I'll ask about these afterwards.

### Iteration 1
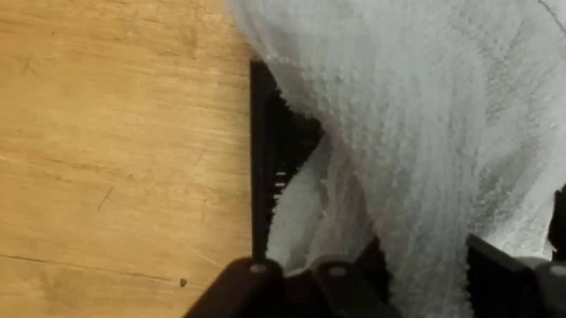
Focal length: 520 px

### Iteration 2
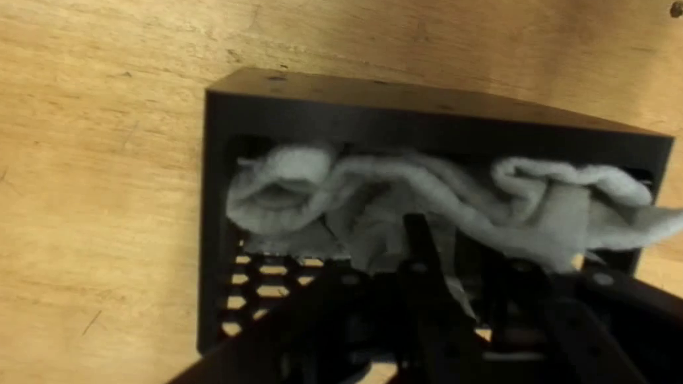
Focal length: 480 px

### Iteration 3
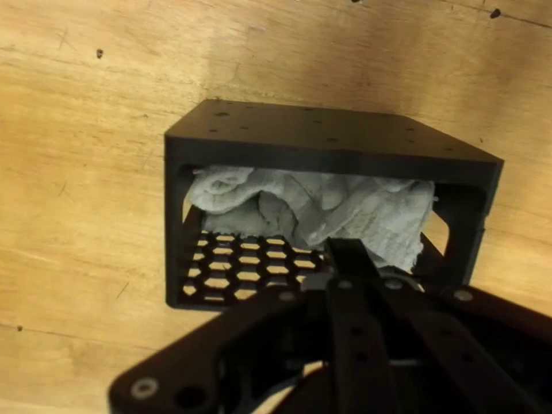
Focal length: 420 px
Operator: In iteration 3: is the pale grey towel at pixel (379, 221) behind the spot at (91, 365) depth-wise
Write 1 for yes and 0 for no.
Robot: 0
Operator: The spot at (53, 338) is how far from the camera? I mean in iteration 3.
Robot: About 34.7 centimeters
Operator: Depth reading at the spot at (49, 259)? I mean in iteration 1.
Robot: About 35.7 centimeters
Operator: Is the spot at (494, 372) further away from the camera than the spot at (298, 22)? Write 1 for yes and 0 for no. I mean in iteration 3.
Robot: 0
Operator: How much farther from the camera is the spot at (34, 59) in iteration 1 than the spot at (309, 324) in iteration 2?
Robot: 21.5 centimeters
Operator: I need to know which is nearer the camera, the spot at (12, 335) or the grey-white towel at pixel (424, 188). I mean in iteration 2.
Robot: The grey-white towel at pixel (424, 188)
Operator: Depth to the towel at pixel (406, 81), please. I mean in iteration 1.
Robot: About 13.5 centimeters
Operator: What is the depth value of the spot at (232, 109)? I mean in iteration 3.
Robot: About 24.0 centimeters
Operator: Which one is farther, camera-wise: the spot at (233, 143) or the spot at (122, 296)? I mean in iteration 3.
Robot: The spot at (122, 296)
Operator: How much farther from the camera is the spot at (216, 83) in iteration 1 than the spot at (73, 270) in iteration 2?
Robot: 4.9 centimeters
